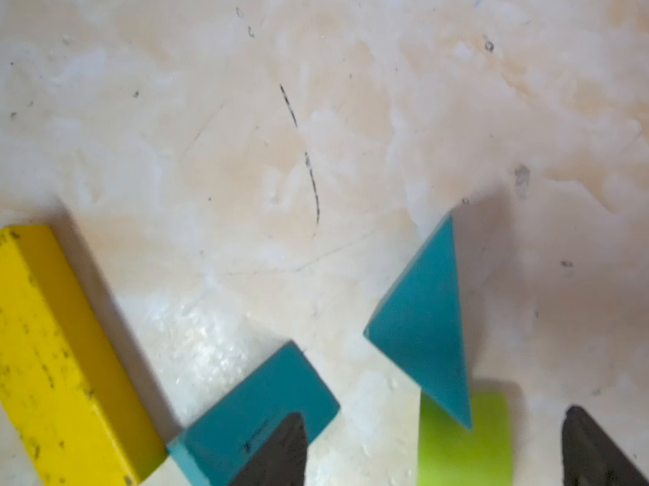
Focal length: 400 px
From this vantage point, how far off is point <57, 218> (inches)? Digits only.
6.8

How far is point <314, 98> from me, looking through this camera (inches)? Digits only.
5.7

How far does point <153, 169> lie from the point of view of this shot (inches)? Digits only.
6.4

Would point <420, 152> be more than 3.6 inches from the camera in this shot? Reply YES or NO.
YES

what is distance between point <153, 169> and point <374, 385>
In inches, please. Digits only.
4.2

Which of these is closer to the viewer: point <217, 127> or point <443, 191>?
point <443, 191>

